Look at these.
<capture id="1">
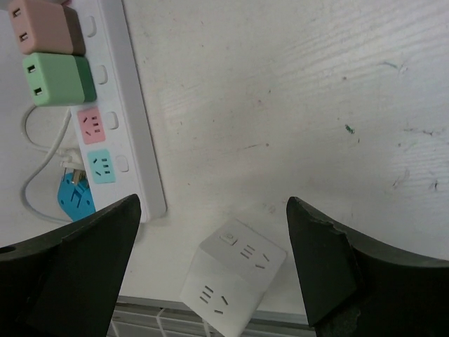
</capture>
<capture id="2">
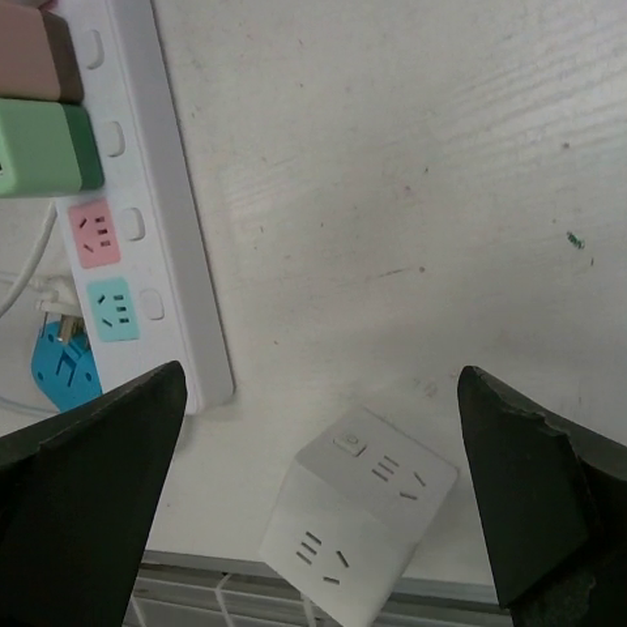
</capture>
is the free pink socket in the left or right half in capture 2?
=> left
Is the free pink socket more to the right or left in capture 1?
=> left
